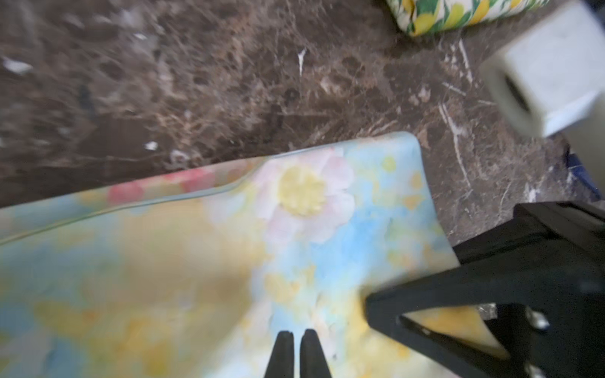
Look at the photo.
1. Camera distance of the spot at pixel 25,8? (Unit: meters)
0.110 m, roughly.
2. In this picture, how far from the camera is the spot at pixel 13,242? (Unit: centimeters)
I'd estimate 9.1 cm.
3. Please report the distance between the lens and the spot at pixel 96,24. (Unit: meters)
Close to 0.121 m.
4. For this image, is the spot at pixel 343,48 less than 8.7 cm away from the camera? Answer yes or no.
No
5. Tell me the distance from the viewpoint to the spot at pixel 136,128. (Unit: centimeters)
The camera is 12.1 cm from the spot at pixel 136,128.
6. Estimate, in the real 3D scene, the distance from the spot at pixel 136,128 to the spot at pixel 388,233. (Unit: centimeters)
About 13.4 cm.
